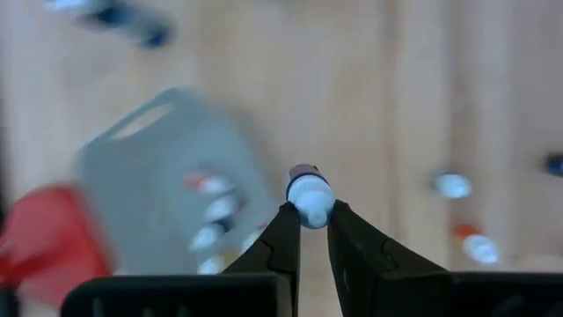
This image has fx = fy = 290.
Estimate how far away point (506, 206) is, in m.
0.229
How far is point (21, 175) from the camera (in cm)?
35.7
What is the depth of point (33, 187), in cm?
35.5
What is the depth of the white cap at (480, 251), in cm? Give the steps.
Actual size ≈ 1.8 cm
Edges: (476, 260), (487, 237)
Size in pixels = sqrt((487 - 476)^2 + (260 - 237)^2) = 25 px
Depth = focal length * actual size / size in pixels = 290 * 1.8 / 25 = 20.9 cm
